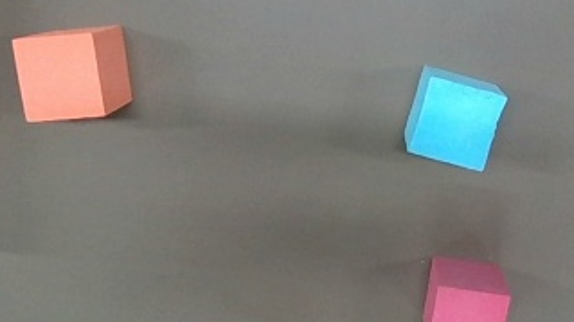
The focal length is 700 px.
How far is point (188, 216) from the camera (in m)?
0.597
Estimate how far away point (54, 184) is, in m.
0.591
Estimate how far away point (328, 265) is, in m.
0.607
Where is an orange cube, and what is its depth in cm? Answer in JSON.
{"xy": [74, 72], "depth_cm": 50.7}
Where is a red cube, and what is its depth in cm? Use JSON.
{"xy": [465, 308], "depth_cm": 55.0}
